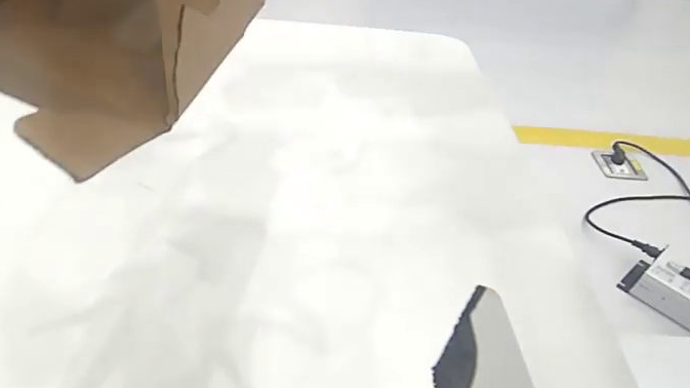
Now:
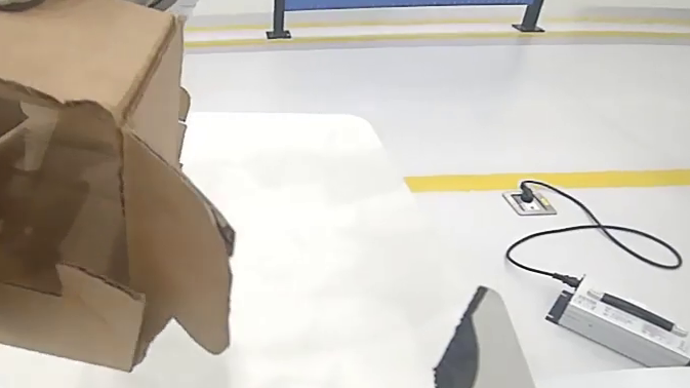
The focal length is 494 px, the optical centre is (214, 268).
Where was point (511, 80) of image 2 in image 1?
[619, 31]
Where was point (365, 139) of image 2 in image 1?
[464, 60]
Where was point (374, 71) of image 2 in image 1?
[468, 8]
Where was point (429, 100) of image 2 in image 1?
[525, 44]
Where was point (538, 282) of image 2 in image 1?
[615, 248]
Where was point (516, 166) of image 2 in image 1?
[611, 125]
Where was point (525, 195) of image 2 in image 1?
[616, 156]
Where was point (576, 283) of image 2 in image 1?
[656, 254]
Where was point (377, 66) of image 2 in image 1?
[473, 2]
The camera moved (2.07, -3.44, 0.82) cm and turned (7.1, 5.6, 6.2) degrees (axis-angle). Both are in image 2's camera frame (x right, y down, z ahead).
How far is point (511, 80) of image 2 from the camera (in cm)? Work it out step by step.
In image 1: (619, 31)
Lens distortion: too large to triangulate
Depth ≈ 222.9 cm
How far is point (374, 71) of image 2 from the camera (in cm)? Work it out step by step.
In image 1: (468, 8)
Lens distortion: too large to triangulate
Depth ≈ 241.2 cm
